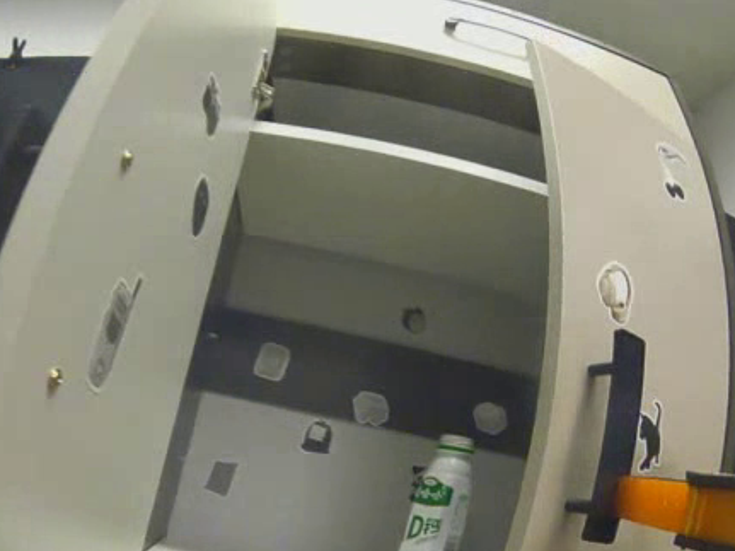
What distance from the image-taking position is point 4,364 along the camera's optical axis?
11.7 cm

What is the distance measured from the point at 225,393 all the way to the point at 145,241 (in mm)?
454

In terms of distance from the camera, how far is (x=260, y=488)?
0.601m

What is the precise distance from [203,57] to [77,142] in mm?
154

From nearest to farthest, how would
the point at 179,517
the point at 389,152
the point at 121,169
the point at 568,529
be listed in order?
the point at 121,169
the point at 568,529
the point at 389,152
the point at 179,517

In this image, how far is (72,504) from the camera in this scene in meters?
0.171

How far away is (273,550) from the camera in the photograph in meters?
0.576

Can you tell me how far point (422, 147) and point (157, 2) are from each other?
539 millimetres

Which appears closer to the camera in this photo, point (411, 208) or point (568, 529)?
point (568, 529)

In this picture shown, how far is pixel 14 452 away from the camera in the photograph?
0.122 m

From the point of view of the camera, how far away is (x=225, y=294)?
0.670m

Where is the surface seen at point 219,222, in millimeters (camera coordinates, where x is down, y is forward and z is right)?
(-46, 387, -105)

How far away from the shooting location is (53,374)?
14.6 centimetres

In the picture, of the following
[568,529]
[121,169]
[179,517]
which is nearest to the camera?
[121,169]

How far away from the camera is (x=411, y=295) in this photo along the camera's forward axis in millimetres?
729

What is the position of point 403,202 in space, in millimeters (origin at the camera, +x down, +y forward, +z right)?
(-87, 569, 40)

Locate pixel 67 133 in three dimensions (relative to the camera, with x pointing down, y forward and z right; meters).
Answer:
(-0.057, 0.153, -0.091)

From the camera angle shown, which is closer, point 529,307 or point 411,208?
point 411,208

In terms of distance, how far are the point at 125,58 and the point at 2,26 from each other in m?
1.272

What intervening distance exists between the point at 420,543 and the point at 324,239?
423 mm

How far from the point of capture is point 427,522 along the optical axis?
465 millimetres

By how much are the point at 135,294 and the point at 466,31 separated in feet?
1.796

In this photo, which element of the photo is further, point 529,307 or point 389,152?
point 529,307
